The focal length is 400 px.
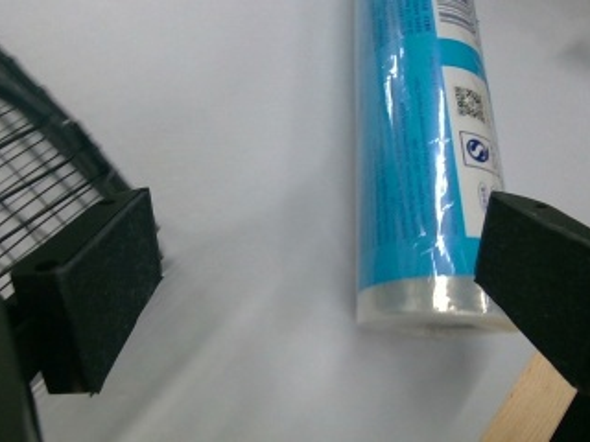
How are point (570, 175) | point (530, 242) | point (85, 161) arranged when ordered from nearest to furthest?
point (530, 242), point (85, 161), point (570, 175)

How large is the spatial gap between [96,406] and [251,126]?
0.483ft

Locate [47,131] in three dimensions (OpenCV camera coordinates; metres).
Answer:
(-0.125, -0.045, 0.199)

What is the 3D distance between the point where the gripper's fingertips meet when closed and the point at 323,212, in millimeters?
88

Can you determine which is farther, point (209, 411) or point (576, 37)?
point (576, 37)

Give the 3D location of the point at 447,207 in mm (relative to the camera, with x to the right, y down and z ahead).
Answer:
(54, -5, 143)

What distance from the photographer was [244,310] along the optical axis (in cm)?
18.0

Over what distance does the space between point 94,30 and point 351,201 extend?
0.582 feet

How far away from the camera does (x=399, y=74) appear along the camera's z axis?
0.170 meters

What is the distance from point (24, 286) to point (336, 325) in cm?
13.8

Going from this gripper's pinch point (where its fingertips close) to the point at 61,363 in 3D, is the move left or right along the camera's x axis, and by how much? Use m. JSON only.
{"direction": "left", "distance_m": 0.050}

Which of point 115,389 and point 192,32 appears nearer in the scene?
point 115,389

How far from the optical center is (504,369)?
177 millimetres

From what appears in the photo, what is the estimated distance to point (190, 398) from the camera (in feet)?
0.540

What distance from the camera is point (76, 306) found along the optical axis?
6.7 cm

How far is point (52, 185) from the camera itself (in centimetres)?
19.2

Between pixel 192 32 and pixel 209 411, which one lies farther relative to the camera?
pixel 192 32

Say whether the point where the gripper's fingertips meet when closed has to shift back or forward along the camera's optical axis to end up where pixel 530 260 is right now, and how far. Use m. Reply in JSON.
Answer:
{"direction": "back", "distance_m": 0.029}

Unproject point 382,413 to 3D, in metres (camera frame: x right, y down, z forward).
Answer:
(0.037, 0.081, 0.168)

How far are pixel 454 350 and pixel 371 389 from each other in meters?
0.042

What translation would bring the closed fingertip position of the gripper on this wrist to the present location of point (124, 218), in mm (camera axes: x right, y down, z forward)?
(-45, -3, -28)

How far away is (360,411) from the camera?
16.7cm

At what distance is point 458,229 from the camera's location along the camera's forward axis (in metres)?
0.139

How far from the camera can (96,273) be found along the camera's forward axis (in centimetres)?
7.3

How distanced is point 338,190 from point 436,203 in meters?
0.067

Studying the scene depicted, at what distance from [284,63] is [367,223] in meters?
0.120

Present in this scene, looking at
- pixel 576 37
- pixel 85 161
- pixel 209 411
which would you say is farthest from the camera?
pixel 576 37
